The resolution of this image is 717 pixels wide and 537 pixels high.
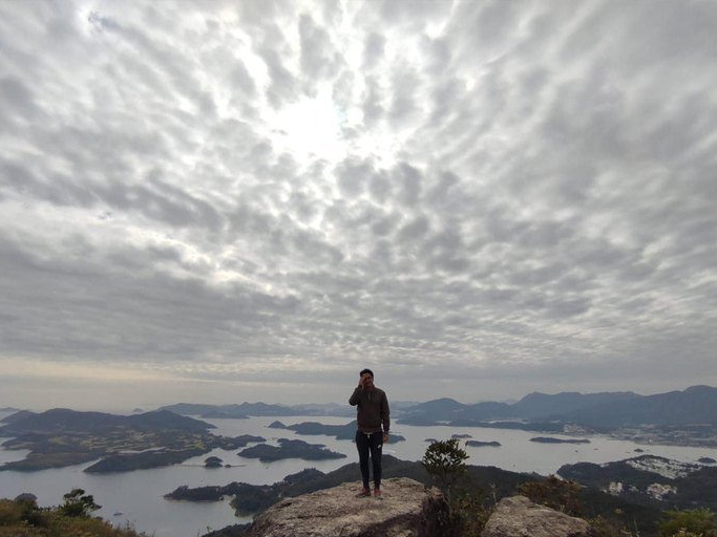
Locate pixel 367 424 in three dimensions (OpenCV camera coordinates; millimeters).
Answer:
(226, 4522, 9599)

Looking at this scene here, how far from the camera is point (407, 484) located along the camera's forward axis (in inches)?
450

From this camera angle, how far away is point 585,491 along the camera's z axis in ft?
239

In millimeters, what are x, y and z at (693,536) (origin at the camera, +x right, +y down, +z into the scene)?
(6202, 5251, 6928)

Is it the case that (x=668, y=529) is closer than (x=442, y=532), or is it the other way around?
(x=668, y=529)

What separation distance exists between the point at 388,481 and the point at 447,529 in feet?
8.73

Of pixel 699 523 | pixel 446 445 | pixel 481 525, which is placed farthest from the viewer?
pixel 446 445

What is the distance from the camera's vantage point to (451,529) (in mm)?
9765

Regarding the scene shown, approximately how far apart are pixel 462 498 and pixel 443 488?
5.07ft

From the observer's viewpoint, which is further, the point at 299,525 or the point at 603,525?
the point at 603,525

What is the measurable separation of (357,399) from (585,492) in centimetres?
8653

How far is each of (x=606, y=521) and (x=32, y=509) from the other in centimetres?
2063

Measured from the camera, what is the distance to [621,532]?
944 cm

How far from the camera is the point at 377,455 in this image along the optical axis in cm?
951

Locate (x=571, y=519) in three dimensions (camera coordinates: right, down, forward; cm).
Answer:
(487, 610, 843)

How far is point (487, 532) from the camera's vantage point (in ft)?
26.5

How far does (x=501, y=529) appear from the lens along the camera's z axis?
26.1ft

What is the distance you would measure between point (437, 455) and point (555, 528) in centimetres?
431

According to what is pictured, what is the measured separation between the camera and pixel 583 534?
7822mm

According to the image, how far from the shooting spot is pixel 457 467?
11645mm

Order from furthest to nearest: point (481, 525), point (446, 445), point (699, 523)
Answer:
point (446, 445) > point (481, 525) > point (699, 523)

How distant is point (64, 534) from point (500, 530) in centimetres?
1434

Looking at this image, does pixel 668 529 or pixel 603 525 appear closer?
pixel 668 529
